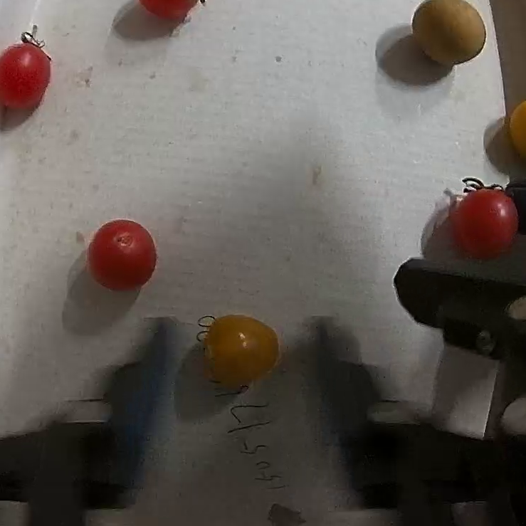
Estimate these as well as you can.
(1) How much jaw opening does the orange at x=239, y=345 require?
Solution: 0.020 m or so.
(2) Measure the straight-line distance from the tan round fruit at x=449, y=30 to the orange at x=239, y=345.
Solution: About 0.116 m, straight-line.
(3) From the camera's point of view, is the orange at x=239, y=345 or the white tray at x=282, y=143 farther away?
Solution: That's the white tray.
